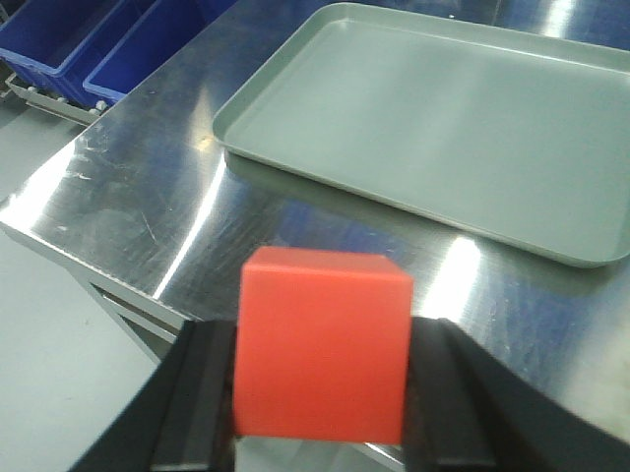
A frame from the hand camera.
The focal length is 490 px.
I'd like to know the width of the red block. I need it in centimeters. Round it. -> The red block: about 3 cm.
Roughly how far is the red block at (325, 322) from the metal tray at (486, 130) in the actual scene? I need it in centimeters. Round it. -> 34 cm
